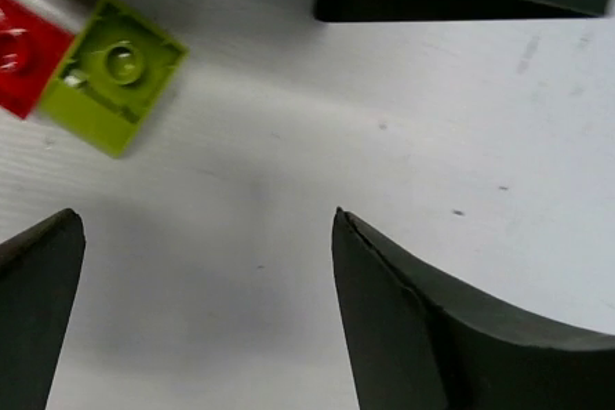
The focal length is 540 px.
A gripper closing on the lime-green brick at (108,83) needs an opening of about 3.1 centimetres.
